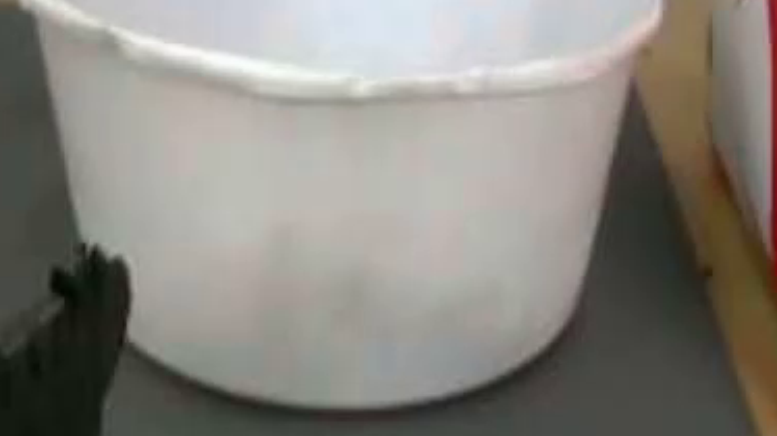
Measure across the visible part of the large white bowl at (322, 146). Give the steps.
True size ≈ 16.9 cm
Endpoints: (58, 130), (608, 164)
Size in the image = √((608 - 58)² + (164 - 130)²) = 551 px
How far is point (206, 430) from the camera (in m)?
0.31
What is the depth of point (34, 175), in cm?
45.7
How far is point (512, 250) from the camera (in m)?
0.30
